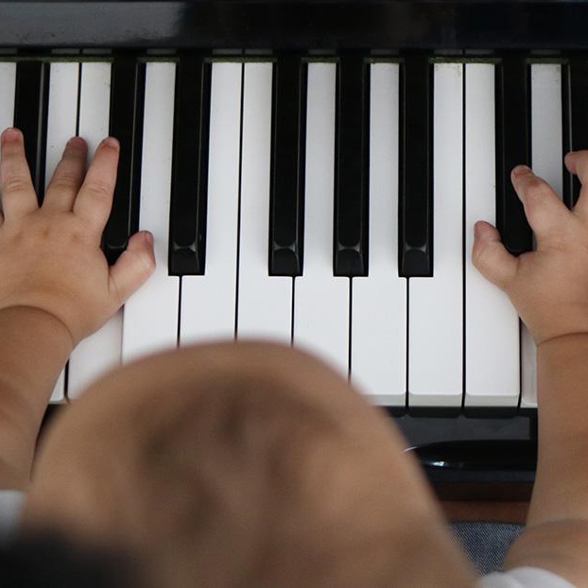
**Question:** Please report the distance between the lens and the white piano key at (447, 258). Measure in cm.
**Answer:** 73.9

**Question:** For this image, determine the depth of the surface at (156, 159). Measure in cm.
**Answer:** 75.2

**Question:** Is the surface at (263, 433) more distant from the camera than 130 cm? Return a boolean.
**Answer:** false

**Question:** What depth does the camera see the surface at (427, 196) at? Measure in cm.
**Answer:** 73.6

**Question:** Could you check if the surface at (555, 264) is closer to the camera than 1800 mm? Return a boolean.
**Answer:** true

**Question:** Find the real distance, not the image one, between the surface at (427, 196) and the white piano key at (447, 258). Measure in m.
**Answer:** 0.028

